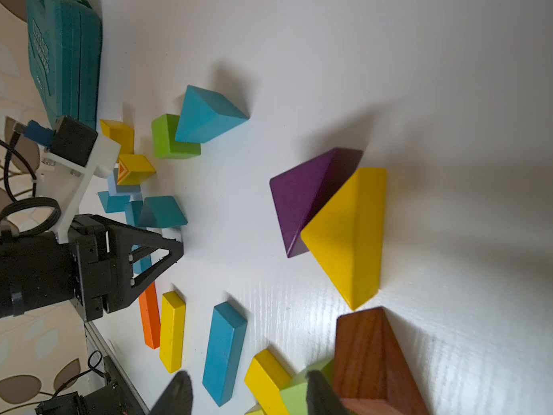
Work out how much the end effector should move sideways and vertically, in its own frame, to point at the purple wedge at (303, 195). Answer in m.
Right: 0.027 m and up: 0.047 m.
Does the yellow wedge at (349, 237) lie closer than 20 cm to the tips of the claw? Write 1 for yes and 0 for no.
1
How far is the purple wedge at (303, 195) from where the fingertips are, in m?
0.080 m.
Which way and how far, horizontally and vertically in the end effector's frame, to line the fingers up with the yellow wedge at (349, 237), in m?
Right: 0.044 m and up: 0.036 m.
